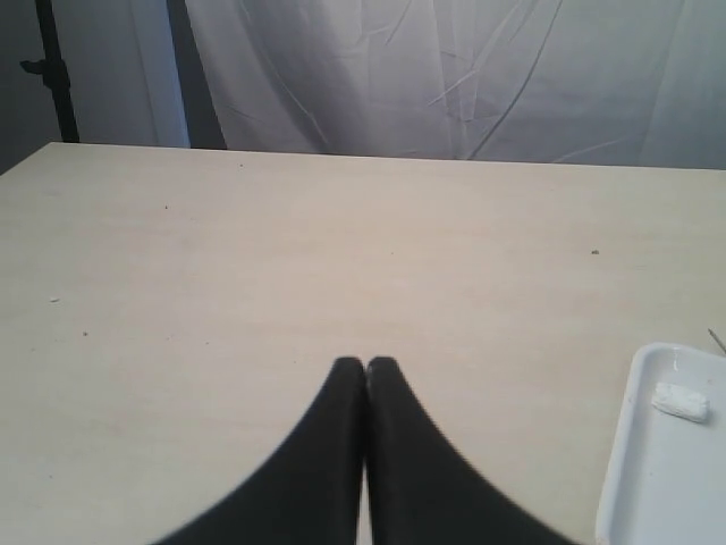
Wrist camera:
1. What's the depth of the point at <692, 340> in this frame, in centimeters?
40.0 centimeters.
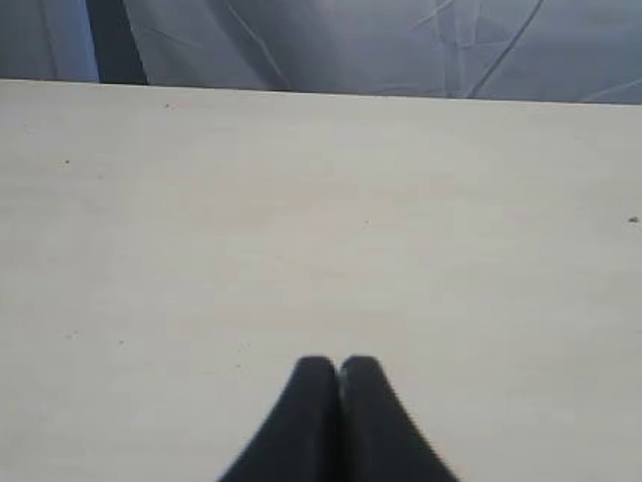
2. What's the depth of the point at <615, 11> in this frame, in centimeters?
69.2 centimeters.
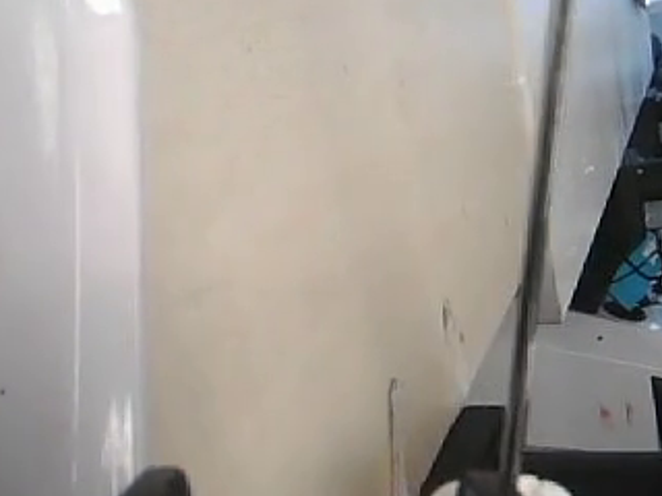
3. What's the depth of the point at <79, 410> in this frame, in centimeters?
23.6 centimeters.
